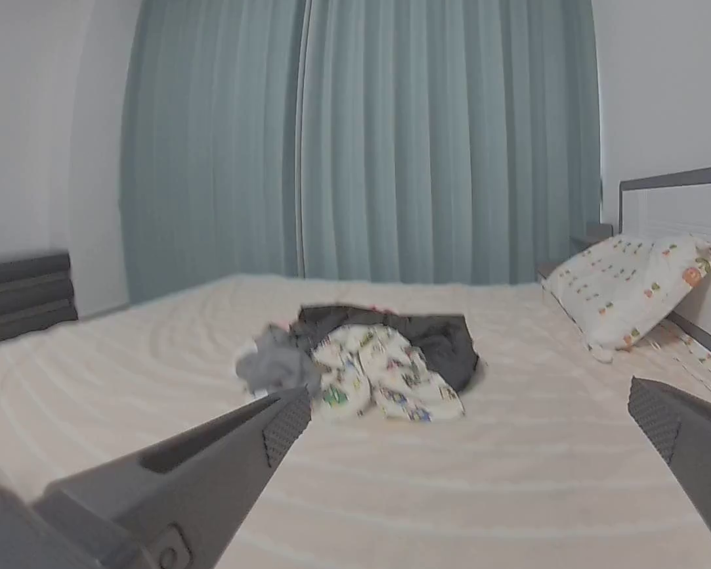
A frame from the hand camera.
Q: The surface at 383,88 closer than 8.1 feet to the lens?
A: yes
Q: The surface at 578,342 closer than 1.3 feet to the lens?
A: no
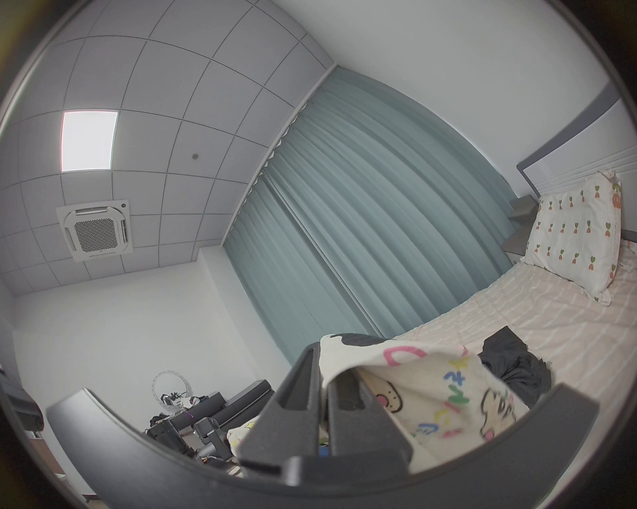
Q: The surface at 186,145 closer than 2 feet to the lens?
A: no
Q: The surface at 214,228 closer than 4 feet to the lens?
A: no
